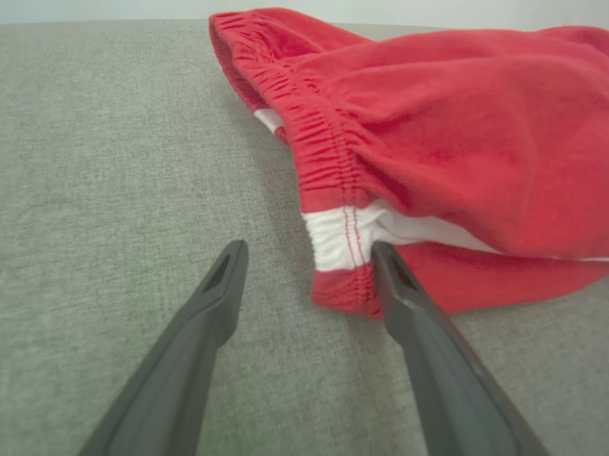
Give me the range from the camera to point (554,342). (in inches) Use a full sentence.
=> The z-distance from the camera to point (554,342) is 4.8 inches.
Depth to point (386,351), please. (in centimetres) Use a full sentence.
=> The camera is separated from point (386,351) by 10.6 centimetres.
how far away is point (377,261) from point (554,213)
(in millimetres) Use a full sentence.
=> The straight-line distance between point (554,213) and point (377,261) is 67 millimetres.
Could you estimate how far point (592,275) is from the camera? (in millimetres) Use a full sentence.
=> The estimated depth of point (592,275) from the camera is 133 millimetres.
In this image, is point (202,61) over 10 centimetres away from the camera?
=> Yes.
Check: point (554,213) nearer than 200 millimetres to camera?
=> Yes.
